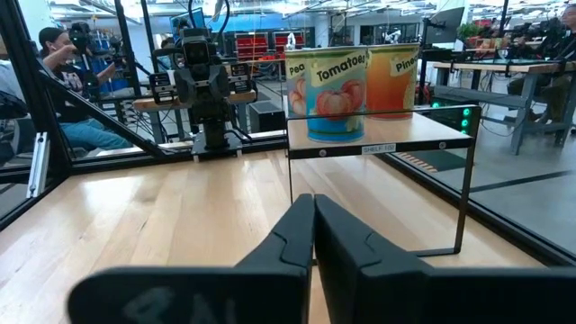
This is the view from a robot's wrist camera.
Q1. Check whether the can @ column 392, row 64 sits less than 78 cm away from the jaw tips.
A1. Yes

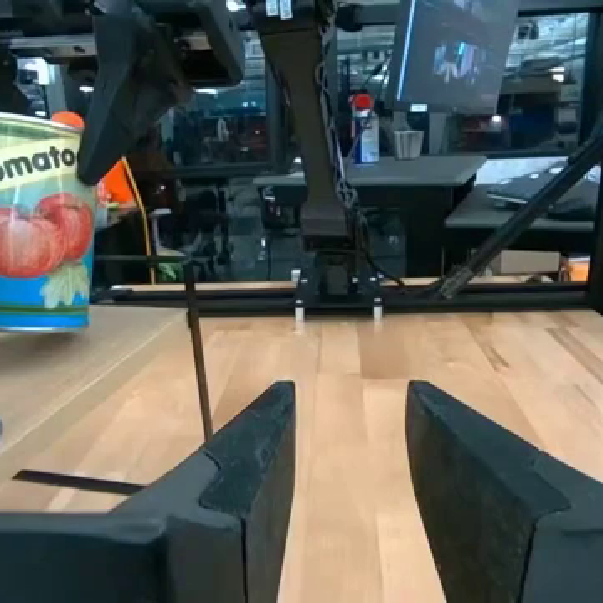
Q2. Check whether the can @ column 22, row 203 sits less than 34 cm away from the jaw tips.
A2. Yes

